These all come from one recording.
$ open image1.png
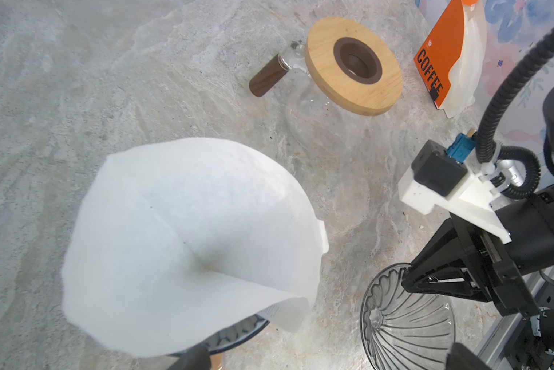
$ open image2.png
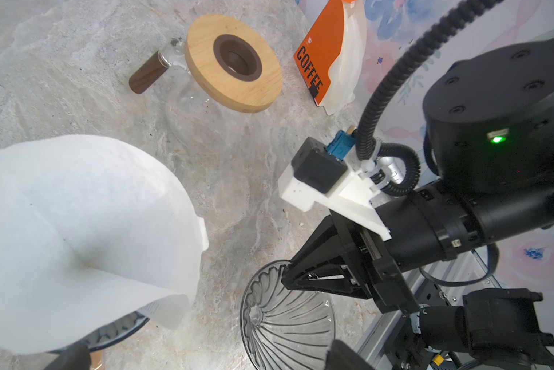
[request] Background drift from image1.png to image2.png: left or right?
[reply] Left.
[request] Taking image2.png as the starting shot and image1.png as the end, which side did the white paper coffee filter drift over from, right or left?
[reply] Left.
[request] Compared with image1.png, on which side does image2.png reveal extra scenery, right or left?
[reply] Right.
